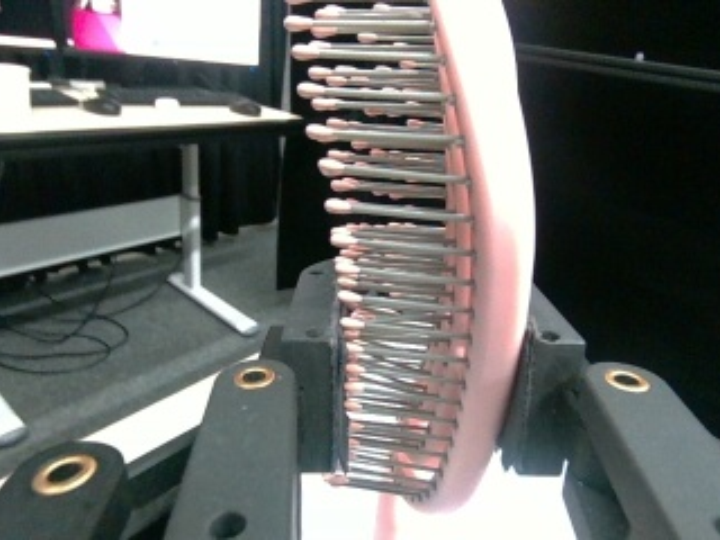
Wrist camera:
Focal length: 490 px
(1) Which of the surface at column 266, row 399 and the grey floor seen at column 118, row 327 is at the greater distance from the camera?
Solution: the grey floor seen at column 118, row 327
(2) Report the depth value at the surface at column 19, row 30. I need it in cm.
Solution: 135.5 cm
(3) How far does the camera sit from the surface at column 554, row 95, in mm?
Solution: 1186 mm
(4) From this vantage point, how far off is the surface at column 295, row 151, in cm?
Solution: 165.3 cm
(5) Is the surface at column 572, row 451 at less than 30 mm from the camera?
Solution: no
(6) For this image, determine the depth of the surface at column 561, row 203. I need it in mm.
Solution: 1239 mm
